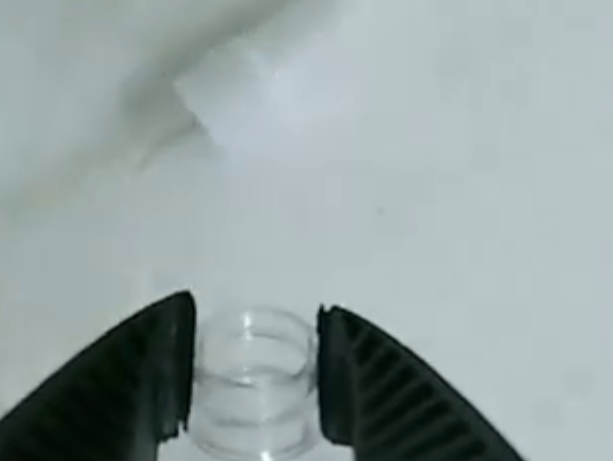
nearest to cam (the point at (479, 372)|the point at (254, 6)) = point at (254, 6)
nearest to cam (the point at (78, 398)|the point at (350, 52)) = point at (78, 398)
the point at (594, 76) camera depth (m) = 0.199
